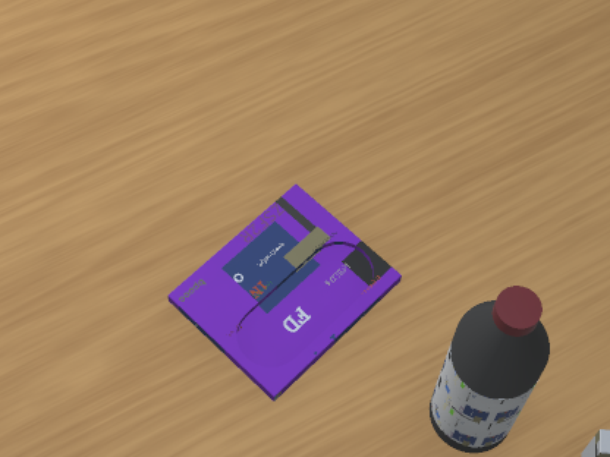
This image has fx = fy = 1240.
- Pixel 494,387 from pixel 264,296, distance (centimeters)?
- ~23.8 centimetres
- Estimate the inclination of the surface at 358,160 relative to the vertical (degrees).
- ~90°
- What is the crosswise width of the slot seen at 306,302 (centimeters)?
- ~5.4 centimetres
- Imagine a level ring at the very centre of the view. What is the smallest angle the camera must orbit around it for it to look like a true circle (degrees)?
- ~27°
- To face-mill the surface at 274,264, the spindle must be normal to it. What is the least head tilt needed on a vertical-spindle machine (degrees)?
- ~0°
